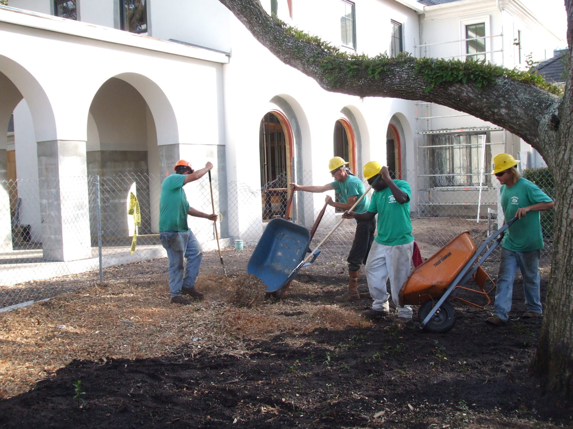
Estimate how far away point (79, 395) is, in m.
3.713
